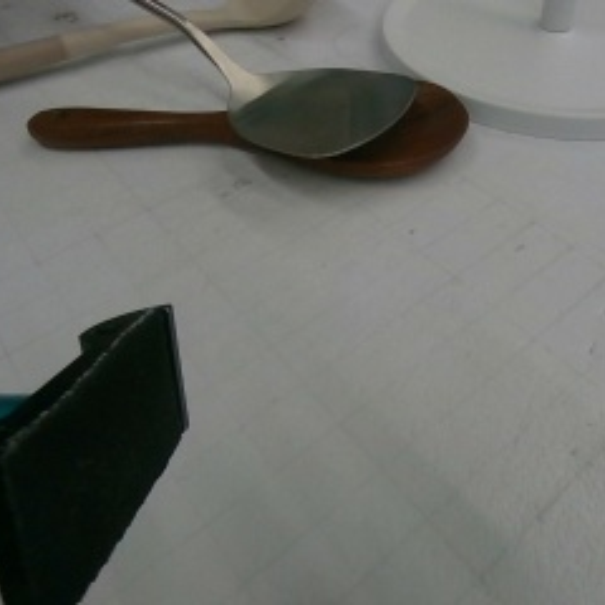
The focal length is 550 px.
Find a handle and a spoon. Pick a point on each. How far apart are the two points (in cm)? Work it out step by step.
Handle: pixel (69, 127), depth ~ 25.9 cm
Spoon: pixel (311, 112), depth ~ 26.3 cm
Offset across the image ~ 11.5 cm
Depth offset = 26.3 - 25.9 = 0.4 cm
Distance = sqrt(offset across the image**2 + depth offset**2) = sqrt(11.5**2 + 0.4**2) = 11.5 cm
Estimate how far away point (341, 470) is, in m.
0.16
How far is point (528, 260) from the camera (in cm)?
21.7
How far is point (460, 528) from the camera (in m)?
0.15
